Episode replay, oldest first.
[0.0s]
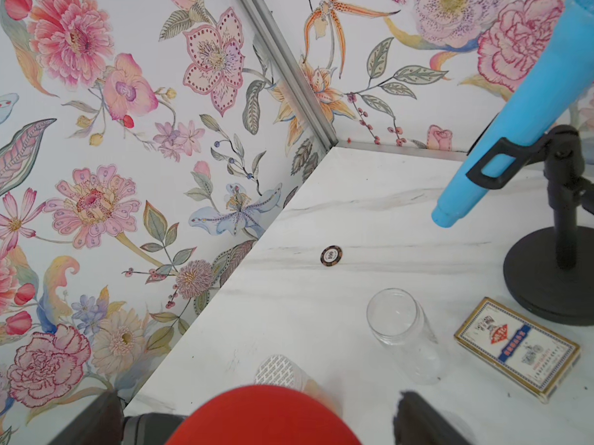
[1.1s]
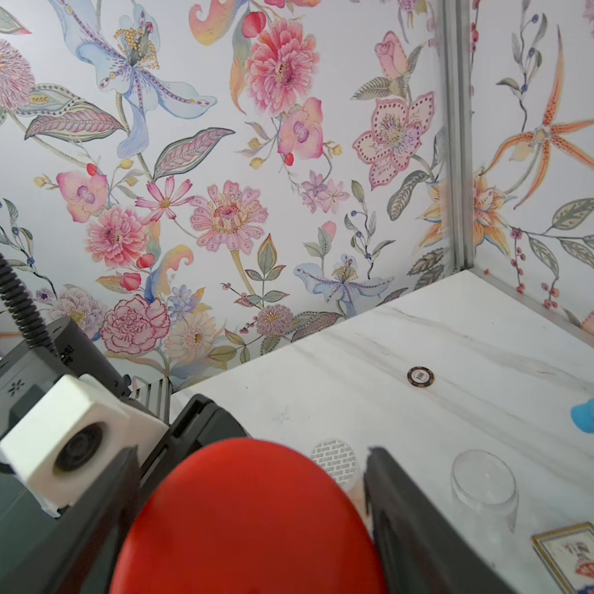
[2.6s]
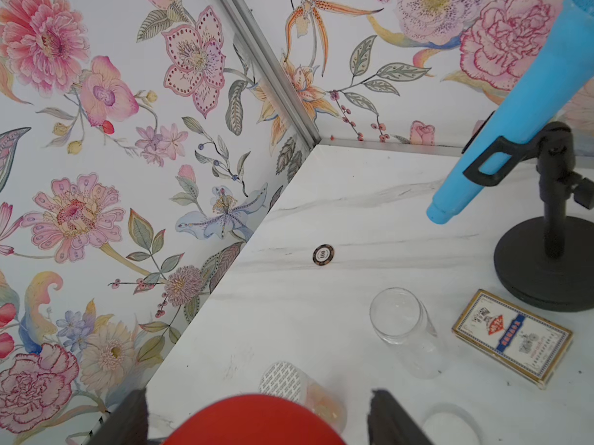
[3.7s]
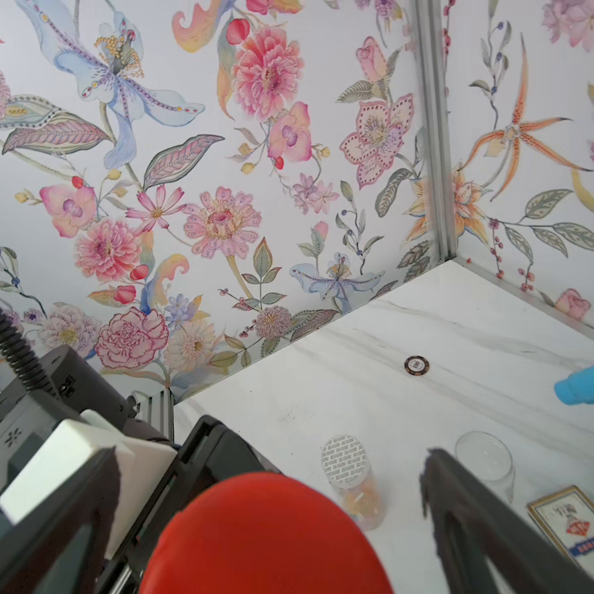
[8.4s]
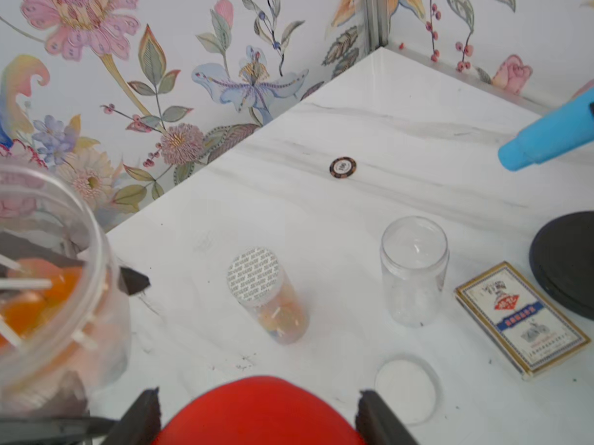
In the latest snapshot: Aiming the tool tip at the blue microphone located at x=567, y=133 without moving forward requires 8.7 inches to the right and 1.6 inches up.
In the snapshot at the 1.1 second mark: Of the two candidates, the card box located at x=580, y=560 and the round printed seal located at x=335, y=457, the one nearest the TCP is the round printed seal.
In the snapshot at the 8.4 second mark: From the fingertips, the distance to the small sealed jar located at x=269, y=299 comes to 8.2 inches.
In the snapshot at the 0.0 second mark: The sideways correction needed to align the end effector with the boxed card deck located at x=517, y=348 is 10.5 inches to the right.
